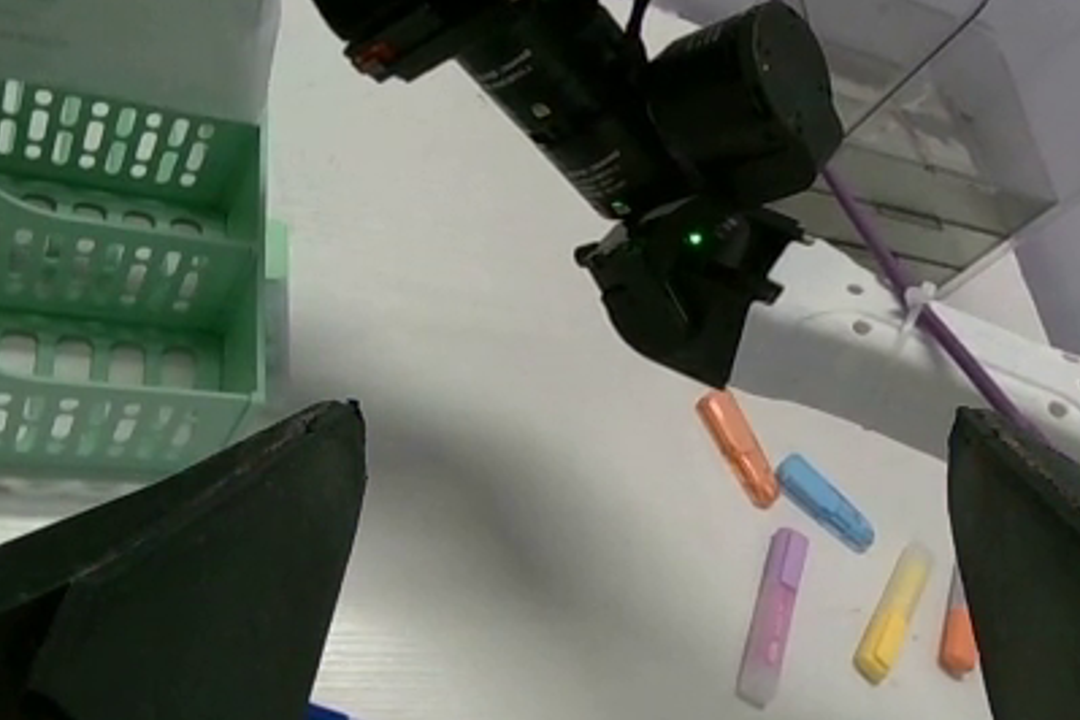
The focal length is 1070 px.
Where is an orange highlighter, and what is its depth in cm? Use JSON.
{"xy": [737, 437], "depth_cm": 72.4}
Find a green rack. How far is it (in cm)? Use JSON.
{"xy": [55, 244], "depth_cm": 47.3}
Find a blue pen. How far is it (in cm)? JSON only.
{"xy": [807, 488], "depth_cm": 73.4}
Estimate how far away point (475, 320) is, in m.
0.663
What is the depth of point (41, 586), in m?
0.083
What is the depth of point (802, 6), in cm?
80.7
